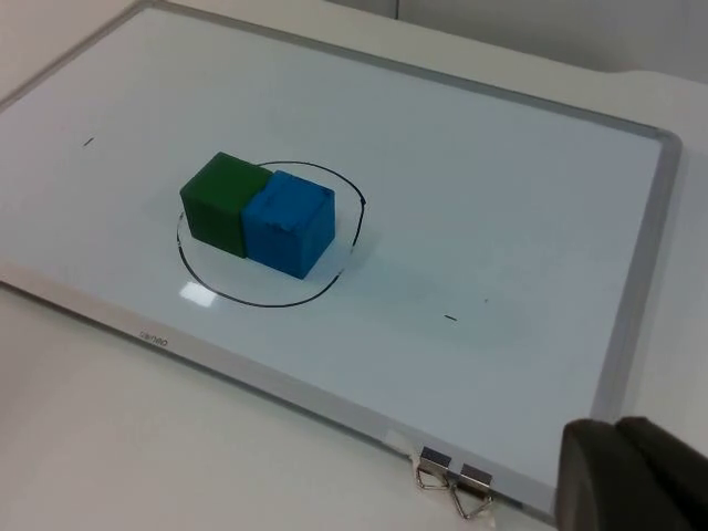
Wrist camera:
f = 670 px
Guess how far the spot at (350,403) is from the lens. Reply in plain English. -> Approximately 43.4 cm.
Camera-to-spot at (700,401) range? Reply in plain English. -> The depth is 44.3 cm.
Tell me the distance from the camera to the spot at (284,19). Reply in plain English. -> Roughly 75.1 cm from the viewpoint.
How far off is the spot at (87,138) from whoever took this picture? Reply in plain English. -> The spot at (87,138) sits about 60.5 cm away.
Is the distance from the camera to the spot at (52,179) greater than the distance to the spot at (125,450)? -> Yes
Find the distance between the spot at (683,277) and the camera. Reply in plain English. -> It's roughly 51.3 cm from the lens.
